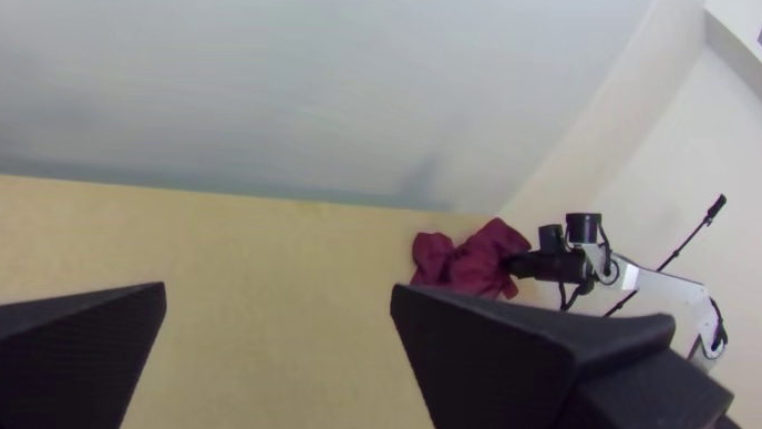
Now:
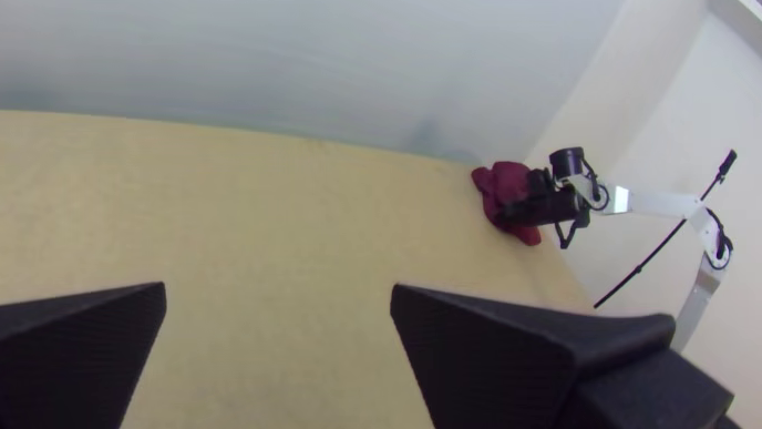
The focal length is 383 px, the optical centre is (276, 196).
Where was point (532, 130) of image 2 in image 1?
[519, 180]
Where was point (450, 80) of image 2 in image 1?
[446, 134]
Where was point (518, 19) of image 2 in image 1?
[522, 73]
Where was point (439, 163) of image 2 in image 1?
[434, 217]
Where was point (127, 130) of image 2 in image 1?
[107, 201]
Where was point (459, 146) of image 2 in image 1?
[447, 195]
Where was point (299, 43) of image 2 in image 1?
[294, 99]
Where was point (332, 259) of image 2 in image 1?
[323, 353]
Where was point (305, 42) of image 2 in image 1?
[300, 98]
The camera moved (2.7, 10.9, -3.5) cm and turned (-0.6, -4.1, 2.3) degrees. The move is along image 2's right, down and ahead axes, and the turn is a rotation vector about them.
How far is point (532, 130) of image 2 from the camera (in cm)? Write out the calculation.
Match in image 1: (519, 180)
Lens distortion: too large to triangulate
Depth by eye ≈ 103.3 cm
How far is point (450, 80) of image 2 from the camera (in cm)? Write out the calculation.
Match in image 1: (446, 134)
Lens distortion: too large to triangulate
Depth by eye ≈ 81.5 cm
